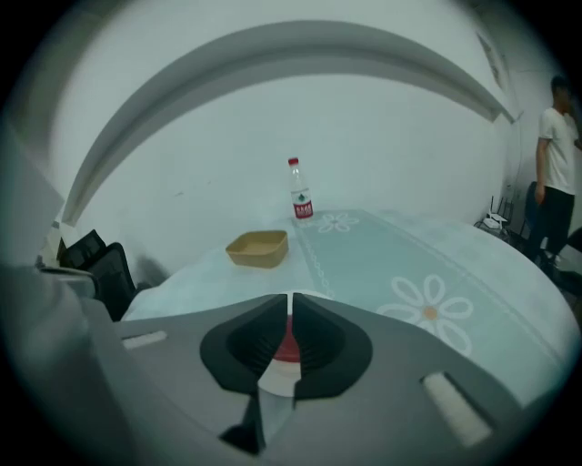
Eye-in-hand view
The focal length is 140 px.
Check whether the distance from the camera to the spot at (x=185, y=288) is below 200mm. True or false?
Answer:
false
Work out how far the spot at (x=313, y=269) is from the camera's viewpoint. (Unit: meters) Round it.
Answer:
~0.29m
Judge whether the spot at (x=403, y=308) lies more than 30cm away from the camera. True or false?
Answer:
false
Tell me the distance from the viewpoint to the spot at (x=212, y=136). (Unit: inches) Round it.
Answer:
~19in
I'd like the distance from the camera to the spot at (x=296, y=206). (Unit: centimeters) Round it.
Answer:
~45cm
